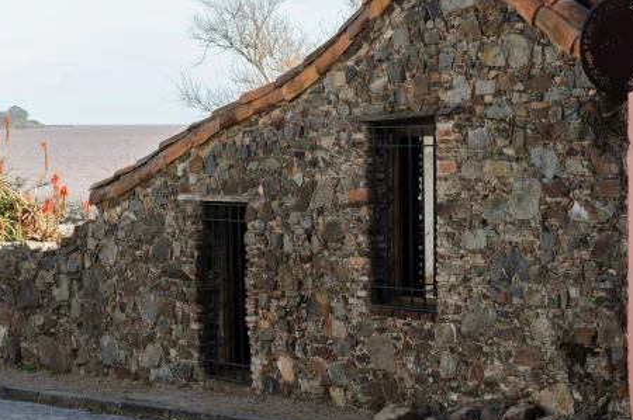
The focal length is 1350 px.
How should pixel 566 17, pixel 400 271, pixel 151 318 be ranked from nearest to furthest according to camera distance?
pixel 566 17, pixel 400 271, pixel 151 318

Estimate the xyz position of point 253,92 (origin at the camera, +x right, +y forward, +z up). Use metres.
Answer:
(-0.62, 13.26, 1.16)

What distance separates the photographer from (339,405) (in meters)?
12.3

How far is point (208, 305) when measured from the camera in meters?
14.0

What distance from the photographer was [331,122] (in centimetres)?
1240

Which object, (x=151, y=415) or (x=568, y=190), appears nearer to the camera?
(x=568, y=190)

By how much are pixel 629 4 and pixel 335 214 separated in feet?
12.5

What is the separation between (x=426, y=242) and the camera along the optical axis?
1276cm

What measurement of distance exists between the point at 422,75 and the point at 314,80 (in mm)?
1364

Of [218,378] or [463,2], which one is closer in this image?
[463,2]

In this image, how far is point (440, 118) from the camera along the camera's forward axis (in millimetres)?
11339

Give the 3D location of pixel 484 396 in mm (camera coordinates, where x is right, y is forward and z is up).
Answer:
(1365, 10998, -1520)

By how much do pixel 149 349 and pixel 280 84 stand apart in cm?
346

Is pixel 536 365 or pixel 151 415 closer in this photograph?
pixel 536 365

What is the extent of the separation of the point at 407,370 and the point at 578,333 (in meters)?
1.93

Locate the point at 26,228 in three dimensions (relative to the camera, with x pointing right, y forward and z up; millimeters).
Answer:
(-4248, 19678, -267)

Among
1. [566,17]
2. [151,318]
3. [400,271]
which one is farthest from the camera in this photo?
[151,318]

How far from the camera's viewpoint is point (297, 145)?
12.8m

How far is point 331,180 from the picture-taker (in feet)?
40.7

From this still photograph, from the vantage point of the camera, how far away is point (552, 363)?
10.4 metres

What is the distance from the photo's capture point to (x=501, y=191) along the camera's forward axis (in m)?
10.9

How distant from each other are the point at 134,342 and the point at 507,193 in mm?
5451

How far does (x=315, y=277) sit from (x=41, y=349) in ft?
14.8
